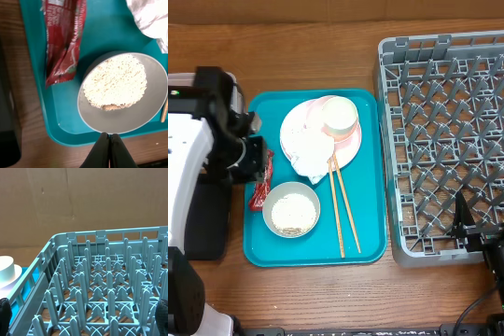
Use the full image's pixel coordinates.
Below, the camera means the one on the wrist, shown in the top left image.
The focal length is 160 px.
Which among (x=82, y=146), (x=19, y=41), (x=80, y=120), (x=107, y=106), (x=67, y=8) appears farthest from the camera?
(x=82, y=146)

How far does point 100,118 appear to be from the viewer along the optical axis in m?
0.233

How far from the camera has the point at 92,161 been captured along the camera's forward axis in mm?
61

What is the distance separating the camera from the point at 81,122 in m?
0.267

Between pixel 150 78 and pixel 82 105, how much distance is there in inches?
4.12

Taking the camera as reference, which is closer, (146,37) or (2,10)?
(2,10)

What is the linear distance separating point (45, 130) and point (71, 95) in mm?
77

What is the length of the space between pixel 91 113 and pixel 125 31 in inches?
4.80

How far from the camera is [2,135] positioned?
0.846 feet

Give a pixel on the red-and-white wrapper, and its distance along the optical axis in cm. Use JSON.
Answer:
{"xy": [63, 40], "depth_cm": 18.5}

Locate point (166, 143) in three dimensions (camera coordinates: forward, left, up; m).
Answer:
(0.334, -0.188, -0.136)

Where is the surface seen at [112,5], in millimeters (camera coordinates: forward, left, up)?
(184, -34, 93)

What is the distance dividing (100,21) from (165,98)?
0.430ft

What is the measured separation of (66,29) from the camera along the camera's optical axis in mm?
176

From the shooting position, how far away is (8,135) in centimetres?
26.0

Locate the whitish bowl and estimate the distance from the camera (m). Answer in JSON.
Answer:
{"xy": [153, 100], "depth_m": 0.219}

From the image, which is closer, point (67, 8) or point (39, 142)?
point (67, 8)

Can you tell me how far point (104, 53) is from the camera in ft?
0.695

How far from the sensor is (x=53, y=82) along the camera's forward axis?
211 mm
